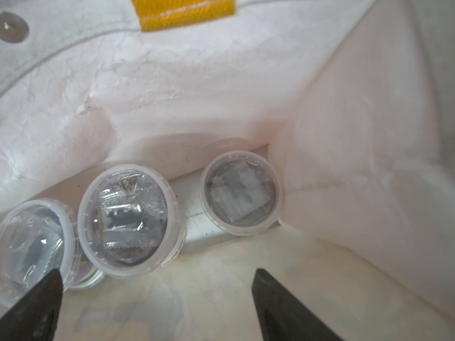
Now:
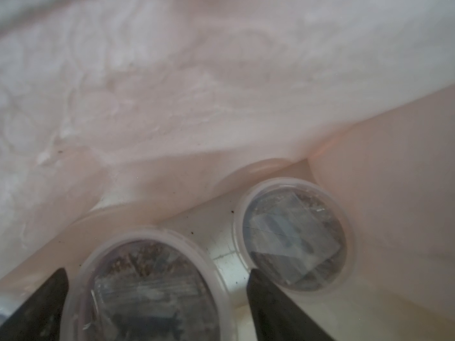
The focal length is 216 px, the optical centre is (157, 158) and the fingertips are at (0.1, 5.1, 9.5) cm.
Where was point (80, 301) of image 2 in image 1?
[89, 206]
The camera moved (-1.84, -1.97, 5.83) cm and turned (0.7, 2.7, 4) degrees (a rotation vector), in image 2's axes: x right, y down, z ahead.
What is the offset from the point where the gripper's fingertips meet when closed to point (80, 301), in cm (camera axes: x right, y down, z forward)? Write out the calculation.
Match in image 1: (89, 206)
Lens distortion: small
Without the rotation = (89, 206) rotated by (-0.7, -2.7, -4) degrees = (81, 215)
Disparity in y = 215 - 301 = -86 px
Pixels from centre = 215 - 158 = 57 px
Depth = (focal length · move down - pixels from centre · move ahead) / disparity = (216 · (-1.97) - 57 · 5.83) / (-86) = (-425.52 - 332.31) / (-86) = -757.83 / (-86) = 8.8 cm
Right of the camera ≈ -3.1 cm
Down from the camera ≈ 5.5 cm
From the fingertips = (right, down, depth) - fingertips = (-3.1, 5.5, 8.8) - (0.1, 5.1, 9.5) = (-3.2, 0.4, -0.7) cm
Between the fingers? maybe
